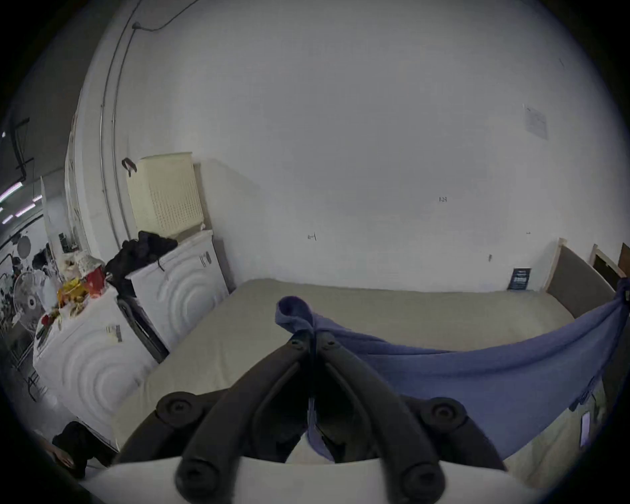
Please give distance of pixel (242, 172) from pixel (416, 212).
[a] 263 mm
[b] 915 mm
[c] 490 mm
b
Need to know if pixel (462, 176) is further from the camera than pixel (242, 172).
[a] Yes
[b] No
b
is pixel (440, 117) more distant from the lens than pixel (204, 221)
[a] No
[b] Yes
a
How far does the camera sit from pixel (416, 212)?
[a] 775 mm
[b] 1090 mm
a
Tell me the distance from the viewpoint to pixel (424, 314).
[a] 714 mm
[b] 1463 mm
a
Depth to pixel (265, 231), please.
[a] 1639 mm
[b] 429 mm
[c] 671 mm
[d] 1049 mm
d
